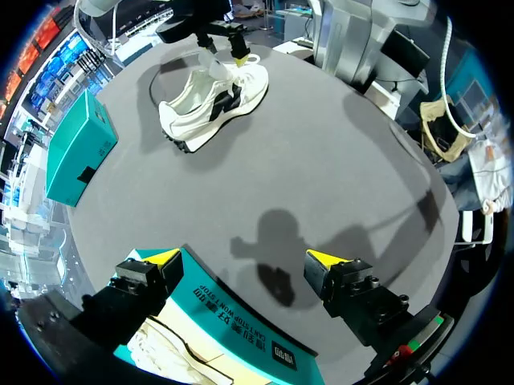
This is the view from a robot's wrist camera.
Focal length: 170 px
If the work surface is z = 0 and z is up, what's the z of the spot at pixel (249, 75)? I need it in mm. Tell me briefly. Its height is 62 mm.
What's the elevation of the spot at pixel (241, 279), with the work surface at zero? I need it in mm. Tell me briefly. Its height is 0 mm.
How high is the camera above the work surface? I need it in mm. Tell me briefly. It's 305 mm up.
